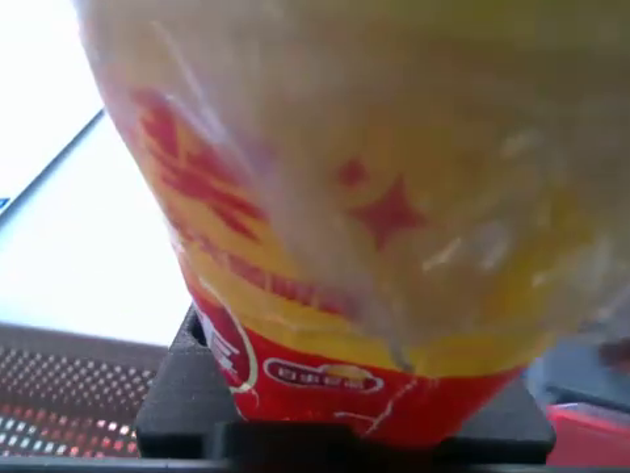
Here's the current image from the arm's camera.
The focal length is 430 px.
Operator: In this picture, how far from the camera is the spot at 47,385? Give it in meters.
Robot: ~0.298 meters
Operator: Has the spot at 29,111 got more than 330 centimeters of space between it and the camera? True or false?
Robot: False
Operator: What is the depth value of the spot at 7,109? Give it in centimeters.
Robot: ~138.9 centimeters
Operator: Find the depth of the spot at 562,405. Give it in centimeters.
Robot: ~22.1 centimeters
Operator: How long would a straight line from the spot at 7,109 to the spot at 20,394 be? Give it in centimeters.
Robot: ~145.8 centimeters
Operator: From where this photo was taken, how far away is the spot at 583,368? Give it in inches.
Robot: ~9.0 inches
